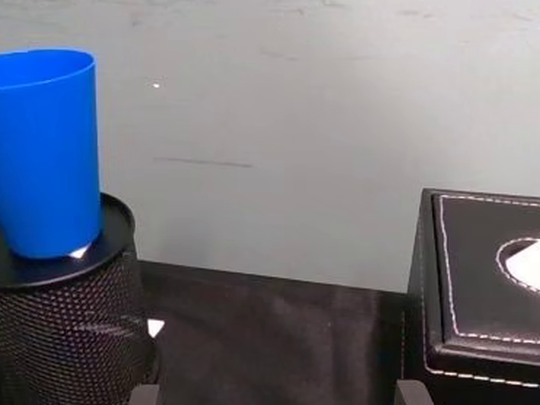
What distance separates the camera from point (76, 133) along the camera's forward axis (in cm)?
22.7

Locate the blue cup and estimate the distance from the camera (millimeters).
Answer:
(34, 150), 219 millimeters

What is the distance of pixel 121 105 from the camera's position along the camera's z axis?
657 mm

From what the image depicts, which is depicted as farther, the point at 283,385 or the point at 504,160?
the point at 504,160

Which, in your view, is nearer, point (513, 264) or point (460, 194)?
point (513, 264)

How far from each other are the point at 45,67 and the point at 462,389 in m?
0.223

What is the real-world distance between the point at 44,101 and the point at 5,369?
13.9 centimetres

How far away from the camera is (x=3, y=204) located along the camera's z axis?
0.236 m

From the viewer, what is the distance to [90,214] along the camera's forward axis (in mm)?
253

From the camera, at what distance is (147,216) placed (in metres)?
0.729

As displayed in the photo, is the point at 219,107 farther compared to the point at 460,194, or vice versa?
the point at 219,107

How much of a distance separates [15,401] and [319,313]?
0.183m

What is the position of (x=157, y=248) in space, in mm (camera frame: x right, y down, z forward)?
(-149, 61, 752)

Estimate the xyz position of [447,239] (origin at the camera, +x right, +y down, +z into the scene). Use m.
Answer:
(0.083, 0.018, 0.275)

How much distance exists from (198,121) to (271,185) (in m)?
0.111

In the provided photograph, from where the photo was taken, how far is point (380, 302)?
1.229ft

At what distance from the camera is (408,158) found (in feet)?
2.007

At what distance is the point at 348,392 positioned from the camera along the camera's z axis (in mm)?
308
